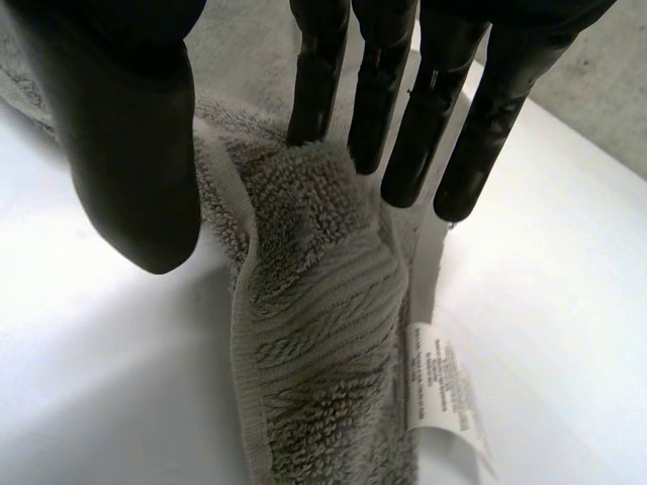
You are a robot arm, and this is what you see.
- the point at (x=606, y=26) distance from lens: 21.2 inches
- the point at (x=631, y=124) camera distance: 21.9 inches
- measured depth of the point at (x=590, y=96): 22.6 inches
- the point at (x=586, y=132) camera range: 23.3 inches
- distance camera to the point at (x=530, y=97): 24.6 inches
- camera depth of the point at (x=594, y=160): 21.2 inches
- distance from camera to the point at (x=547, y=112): 23.8 inches
